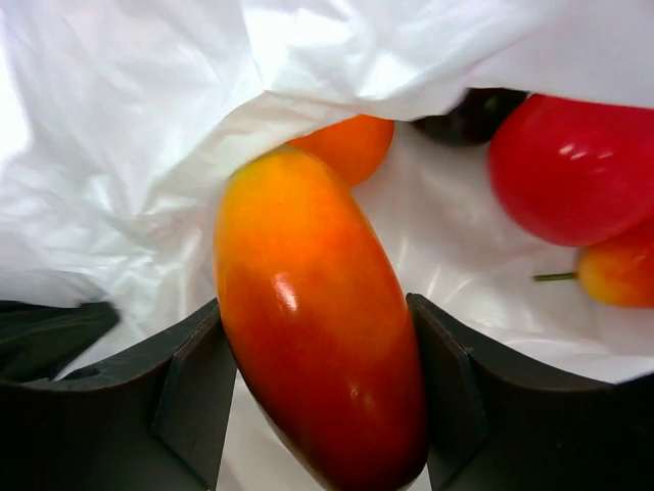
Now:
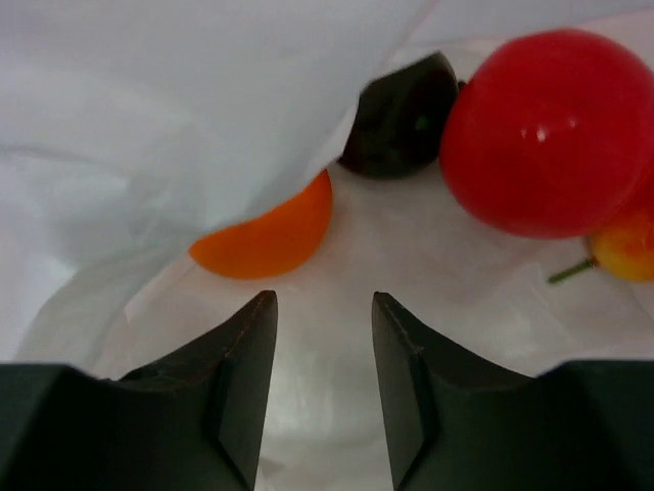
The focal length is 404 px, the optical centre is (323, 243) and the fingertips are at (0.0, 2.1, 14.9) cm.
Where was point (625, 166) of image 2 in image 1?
[629, 205]
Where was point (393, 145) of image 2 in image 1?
[461, 116]
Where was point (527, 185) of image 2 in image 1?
[547, 191]
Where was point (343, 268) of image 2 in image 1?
[376, 204]
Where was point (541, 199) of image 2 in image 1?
[553, 207]
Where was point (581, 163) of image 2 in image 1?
[596, 190]
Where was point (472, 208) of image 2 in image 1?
[499, 193]
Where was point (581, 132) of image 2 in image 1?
[609, 164]
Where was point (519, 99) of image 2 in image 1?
[571, 121]
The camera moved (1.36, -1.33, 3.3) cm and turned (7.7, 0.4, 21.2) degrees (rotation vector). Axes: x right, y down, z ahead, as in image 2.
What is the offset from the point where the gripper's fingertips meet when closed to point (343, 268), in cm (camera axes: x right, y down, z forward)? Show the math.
Same point in image 1: (376, 204)
Lens distortion: small
Corrected for the turn = (376, 204) rotated by (-7.7, -0.4, -21.2) degrees = (365, 241)
Parallax in y = 241 − 268 = -27 px
Pixels from centre = 241 − 243 = -2 px
Depth = (focal length × move down − pixels from centre × move ahead) / parallax = (404 × (-1.33) − (-2) × 3.3) / (-27) = (-537.32 − (-6.6)) / (-27) = -530.72 / (-27) = 19.7 cm
Right of the camera = (x − centre x) × depth / focal length = (343 − 323) × 19.7 / 404 = 1.0 cm
Down from the camera = (y − centre y) × depth / focal length = (268 − 243) × 19.7 / 404 = 1.2 cm
Offset = (right, down, depth) − fingertips = (1.0, 1.2, 19.7) − (0.0, 2.1, 14.9) = (1.0, -0.9, 4.8) cm
Between the fingers? no
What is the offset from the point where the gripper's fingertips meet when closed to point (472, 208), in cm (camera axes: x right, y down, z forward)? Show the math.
Same point in image 1: (499, 193)
Lens distortion: small
Corrected for the turn = (499, 193) rotated by (-7.7, -0.4, -21.2) degrees = (473, 188)
Parallax in y = 188 − 208 = -20 px
Pixels from centre = 188 − 243 = -55 px
Depth = (focal length × move down − pixels from centre × move ahead) / parallax = (404 × (-1.33) − (-55) × 3.3) / (-20) = (-537.32 − (-181.5)) / (-20) = -355.82 / (-20) = 17.8 cm
Right of the camera = (x − centre x) × depth / focal length = (472 − 323) × 17.8 / 404 = 6.6 cm
Down from the camera = (y − centre y) × depth / focal length = (208 − 243) × 17.8 / 404 = -1.5 cm
Offset = (right, down, depth) − fingertips = (6.6, -1.5, 17.8) − (0.0, 2.1, 14.9) = (6.6, -3.6, 2.9) cm
Between the fingers? no
